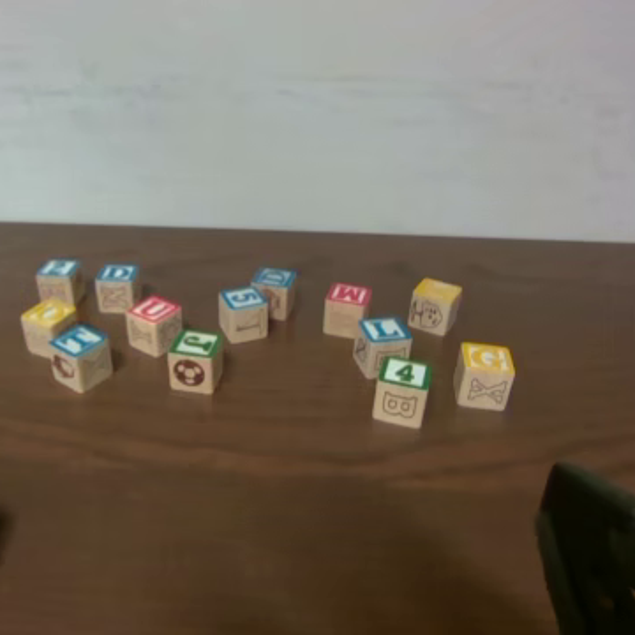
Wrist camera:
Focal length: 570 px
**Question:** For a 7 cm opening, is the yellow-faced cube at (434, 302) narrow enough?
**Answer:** yep

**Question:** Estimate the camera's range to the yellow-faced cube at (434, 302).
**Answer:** 439 mm

